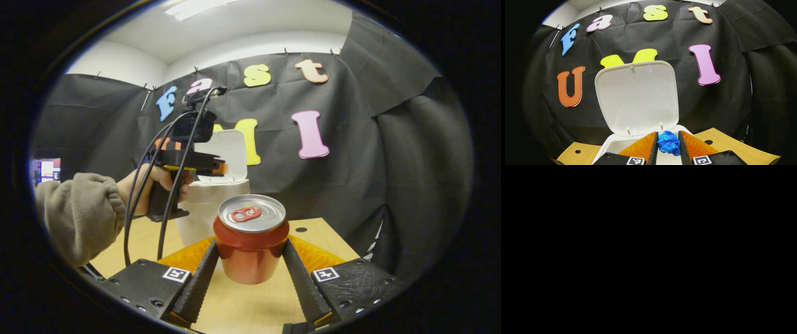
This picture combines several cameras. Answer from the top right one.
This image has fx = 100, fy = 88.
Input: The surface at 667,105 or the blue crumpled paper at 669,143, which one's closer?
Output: the blue crumpled paper at 669,143
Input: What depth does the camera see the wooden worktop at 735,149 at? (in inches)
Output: 8.8 inches
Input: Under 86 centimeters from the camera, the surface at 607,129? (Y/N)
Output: Y
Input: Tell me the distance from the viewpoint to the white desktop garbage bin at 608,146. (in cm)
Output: 16.0 centimeters
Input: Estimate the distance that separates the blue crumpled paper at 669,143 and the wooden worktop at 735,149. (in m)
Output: 0.458 meters
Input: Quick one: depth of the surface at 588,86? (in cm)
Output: 50.9 centimeters
